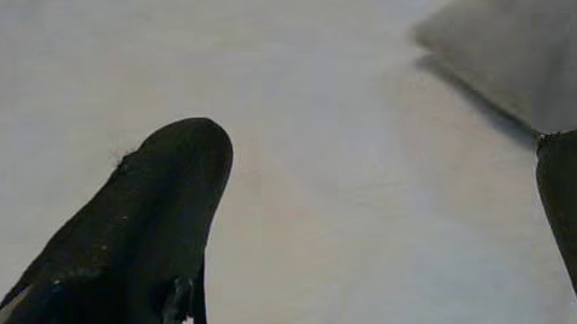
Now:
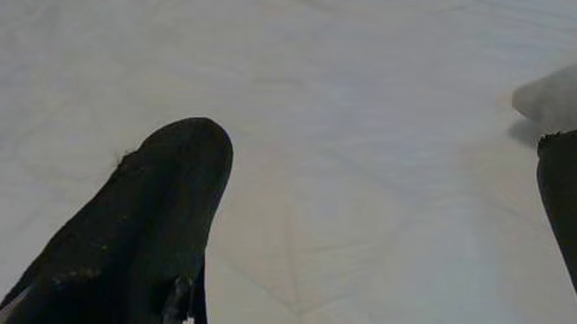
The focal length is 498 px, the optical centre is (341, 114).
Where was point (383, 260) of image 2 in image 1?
[316, 150]
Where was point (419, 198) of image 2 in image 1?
[343, 111]
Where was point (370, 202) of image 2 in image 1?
[306, 117]
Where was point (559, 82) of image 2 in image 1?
[437, 17]
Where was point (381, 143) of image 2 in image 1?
[315, 80]
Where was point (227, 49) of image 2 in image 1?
[189, 25]
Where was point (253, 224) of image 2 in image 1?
hidden
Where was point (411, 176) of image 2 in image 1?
[337, 98]
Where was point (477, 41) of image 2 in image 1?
[390, 9]
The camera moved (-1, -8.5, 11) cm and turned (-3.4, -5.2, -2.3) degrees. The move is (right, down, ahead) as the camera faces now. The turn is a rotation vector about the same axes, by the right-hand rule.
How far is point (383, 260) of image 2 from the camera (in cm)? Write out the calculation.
Same point in image 1: (316, 150)
Lens distortion: small
Without the rotation = (316, 150) rotated by (3.4, 5.2, 2.3) degrees = (360, 120)
Shift in y = 120 - 260 = -140 px
Pixels from centre = 120 - 114 = 6 px
Depth = (focal length * move down - pixels from centre * move ahead) / shift = (498 * (-8.5) - 6 * 11) / (-140) = (-4233 - 66) / (-140) = -4299 / (-140) = 30.7 cm
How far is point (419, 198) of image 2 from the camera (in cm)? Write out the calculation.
Same point in image 1: (343, 111)
Lens distortion: small
Without the rotation = (343, 111) rotated by (3.4, 5.2, 2.3) degrees = (389, 82)
Shift in y = 82 - 198 = -116 px
Pixels from centre = 82 - 114 = -32 px
Depth = (focal length * move down - pixels from centre * move ahead) / shift = (498 * (-8.5) - (-32) * 11) / (-116) = (-4233 - (-352)) / (-116) = -3881 / (-116) = 33.5 cm
